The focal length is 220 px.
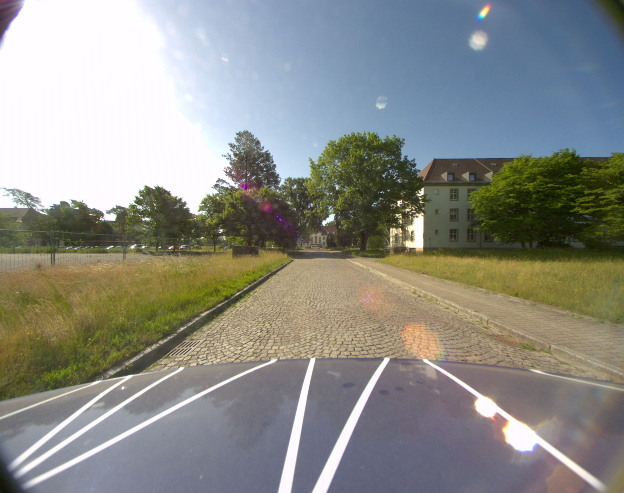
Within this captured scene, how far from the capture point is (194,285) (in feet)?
23.4

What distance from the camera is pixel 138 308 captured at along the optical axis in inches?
182

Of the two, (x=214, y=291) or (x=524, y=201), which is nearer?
(x=214, y=291)

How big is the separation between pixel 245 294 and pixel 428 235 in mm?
37526

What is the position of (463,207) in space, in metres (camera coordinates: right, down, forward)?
(25.61, -7.15, 37.42)

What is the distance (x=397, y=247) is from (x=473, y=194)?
2199 centimetres

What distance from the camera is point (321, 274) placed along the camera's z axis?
40.7 feet

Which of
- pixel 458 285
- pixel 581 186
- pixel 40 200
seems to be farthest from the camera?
pixel 40 200

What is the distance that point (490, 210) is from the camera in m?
32.6

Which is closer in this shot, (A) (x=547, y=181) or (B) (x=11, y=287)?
(B) (x=11, y=287)

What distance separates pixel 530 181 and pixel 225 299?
123ft

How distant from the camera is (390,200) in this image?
31141mm

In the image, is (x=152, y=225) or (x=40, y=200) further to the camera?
(x=40, y=200)

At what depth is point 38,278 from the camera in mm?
5873

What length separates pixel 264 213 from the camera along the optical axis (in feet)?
116

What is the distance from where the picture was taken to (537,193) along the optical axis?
30.1 m

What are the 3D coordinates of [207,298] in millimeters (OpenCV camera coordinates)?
(-2976, 1395, 6180)

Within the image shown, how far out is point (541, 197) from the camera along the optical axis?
28256 millimetres

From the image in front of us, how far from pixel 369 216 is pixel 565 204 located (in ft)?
74.1

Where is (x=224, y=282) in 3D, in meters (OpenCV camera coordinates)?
(-3.25, 1.22, 8.08)

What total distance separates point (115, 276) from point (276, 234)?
28.7 meters

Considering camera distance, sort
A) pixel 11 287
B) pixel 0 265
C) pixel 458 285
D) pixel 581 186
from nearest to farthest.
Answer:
pixel 11 287 < pixel 458 285 < pixel 0 265 < pixel 581 186

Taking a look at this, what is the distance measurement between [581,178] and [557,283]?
91.3 ft
